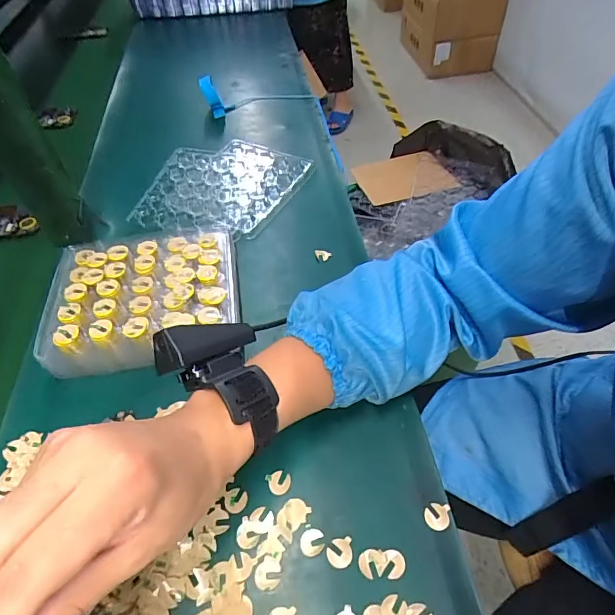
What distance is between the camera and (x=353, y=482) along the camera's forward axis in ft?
1.08

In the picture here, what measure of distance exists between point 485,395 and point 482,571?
57.7 centimetres

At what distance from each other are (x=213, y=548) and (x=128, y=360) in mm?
174

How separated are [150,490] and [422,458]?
0.23 meters

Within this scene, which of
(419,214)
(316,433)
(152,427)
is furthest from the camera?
(419,214)

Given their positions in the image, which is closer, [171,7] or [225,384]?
[225,384]

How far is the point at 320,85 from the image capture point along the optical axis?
213.3 centimetres

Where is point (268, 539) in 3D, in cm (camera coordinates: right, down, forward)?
(-2.8, 16.6, 30.2)

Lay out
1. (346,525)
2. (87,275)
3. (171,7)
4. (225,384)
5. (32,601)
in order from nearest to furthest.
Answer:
(32,601) < (225,384) < (346,525) < (87,275) < (171,7)

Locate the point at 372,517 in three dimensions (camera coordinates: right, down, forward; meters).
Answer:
(0.048, 0.154, 0.311)

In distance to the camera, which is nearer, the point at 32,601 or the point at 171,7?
the point at 32,601

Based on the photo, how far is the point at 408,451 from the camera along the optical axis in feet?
1.12

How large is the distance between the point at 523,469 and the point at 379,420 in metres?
0.22

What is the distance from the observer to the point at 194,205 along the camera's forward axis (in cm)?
53.6

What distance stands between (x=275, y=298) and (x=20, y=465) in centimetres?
26.1

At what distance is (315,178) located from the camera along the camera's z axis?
572mm

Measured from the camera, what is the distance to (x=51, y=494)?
0.17 metres

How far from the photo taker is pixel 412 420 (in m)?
0.36

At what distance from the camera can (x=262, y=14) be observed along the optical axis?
1091mm

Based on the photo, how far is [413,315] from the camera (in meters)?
0.35

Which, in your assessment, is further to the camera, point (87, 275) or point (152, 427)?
point (87, 275)

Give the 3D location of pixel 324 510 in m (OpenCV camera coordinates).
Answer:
(0.013, 0.151, 0.314)

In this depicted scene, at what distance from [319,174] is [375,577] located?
0.47 m
